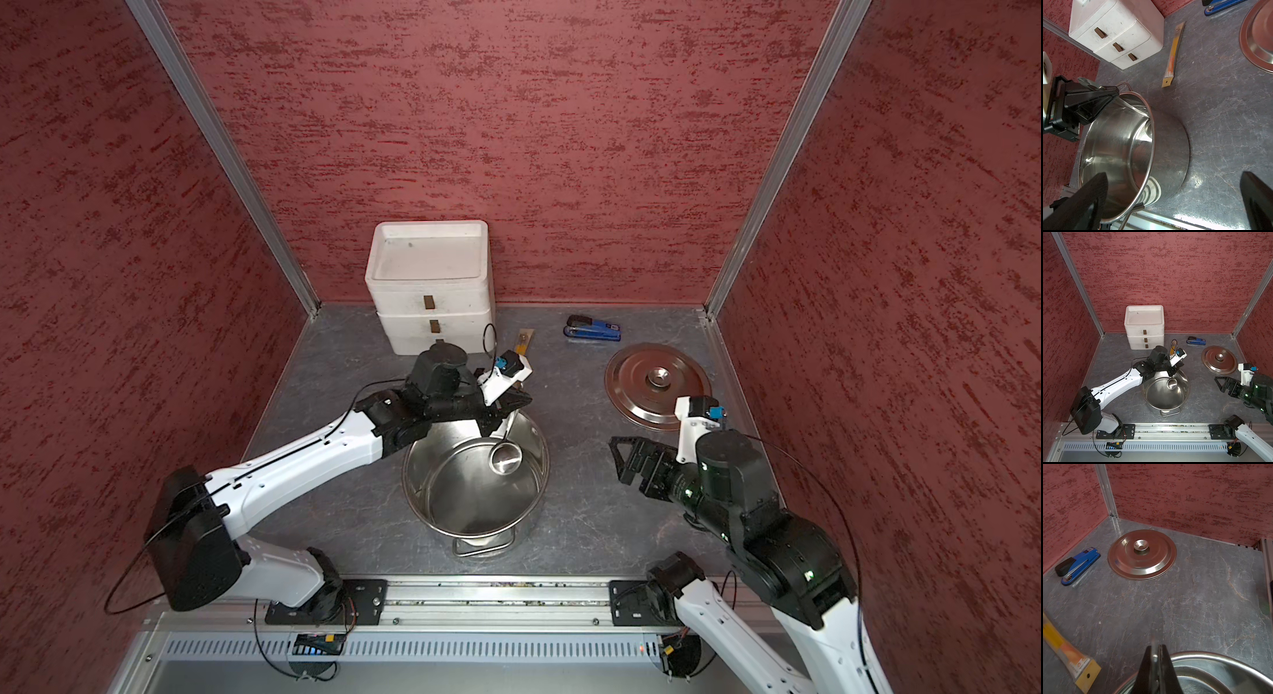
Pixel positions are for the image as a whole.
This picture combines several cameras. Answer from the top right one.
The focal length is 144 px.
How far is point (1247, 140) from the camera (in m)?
0.332
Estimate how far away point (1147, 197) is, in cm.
28.2
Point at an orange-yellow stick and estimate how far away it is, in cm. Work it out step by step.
Pixel: (1174, 53)
Edge pixels: (1166, 86), (1181, 22)
Apparent size = sqrt((1181 - 1166)^2 + (86 - 22)^2) = 66 px
Actual size: about 25.6 cm
Distance from the camera = focal length * actual size / apparent size = 144 * 25.6 / 66 = 55.9 cm
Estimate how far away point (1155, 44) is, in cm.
58.5
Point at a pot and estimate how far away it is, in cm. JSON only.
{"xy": [1124, 139], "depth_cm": 49.4}
